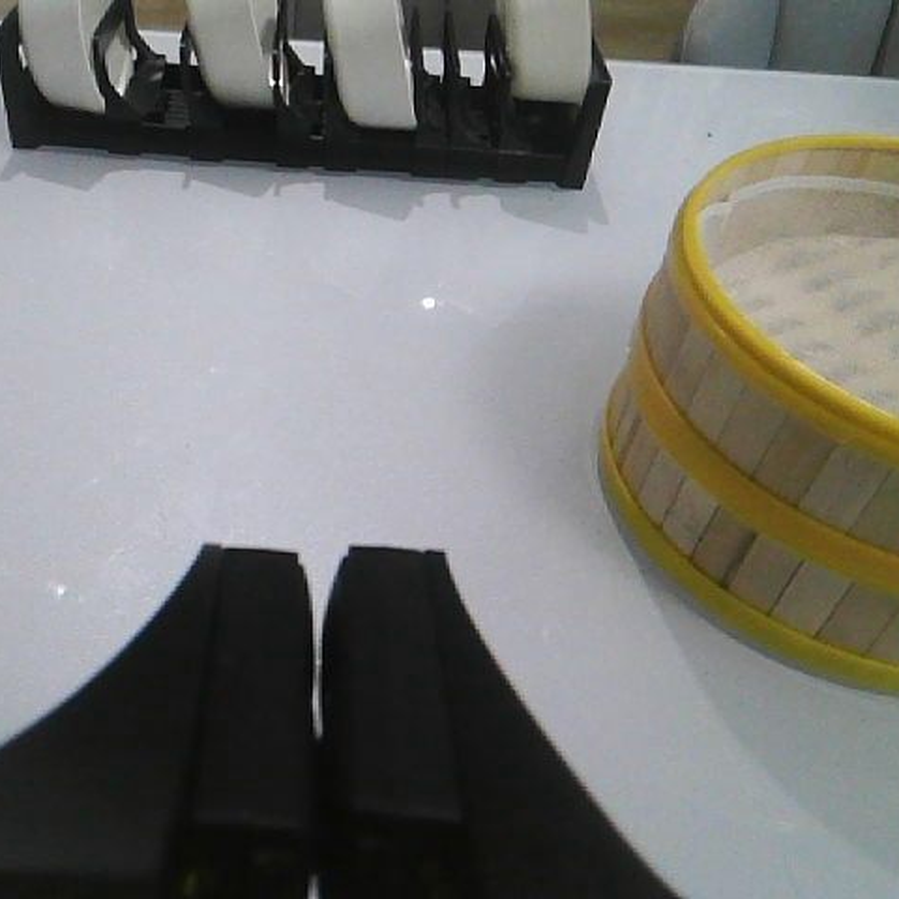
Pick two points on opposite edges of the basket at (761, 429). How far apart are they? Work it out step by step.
Actual size: about 19.9 cm
Edges: (759, 148), (759, 643)
Size in the image = 643 - 148 = 495 px
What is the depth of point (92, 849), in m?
0.064
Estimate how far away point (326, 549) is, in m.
0.411
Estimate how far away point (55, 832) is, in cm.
6.5
